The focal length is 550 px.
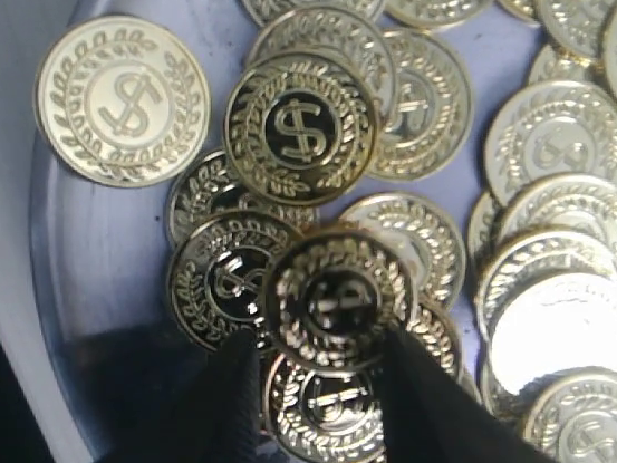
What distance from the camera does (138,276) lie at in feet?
0.406

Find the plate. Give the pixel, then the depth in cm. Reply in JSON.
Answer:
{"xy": [86, 263], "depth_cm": 12.2}

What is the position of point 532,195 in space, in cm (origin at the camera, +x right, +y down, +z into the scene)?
(5.0, -0.8, 12.1)

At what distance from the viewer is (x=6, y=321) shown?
0.131 m

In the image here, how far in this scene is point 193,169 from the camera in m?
0.119

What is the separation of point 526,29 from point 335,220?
0.059 metres

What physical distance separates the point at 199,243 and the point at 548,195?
0.253ft

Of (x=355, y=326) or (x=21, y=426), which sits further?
(x=21, y=426)

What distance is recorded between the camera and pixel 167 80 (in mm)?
114

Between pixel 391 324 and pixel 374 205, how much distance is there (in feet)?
0.090

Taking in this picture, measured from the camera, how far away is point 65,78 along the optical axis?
4.21 inches

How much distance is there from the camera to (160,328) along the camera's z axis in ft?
0.411

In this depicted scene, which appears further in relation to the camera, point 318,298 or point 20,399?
point 20,399

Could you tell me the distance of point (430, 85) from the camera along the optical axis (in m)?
0.120

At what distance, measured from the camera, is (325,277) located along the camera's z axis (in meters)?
0.110

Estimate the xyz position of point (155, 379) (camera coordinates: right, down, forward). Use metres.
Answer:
(-0.035, 0.034, 0.127)

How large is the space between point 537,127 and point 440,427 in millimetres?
71
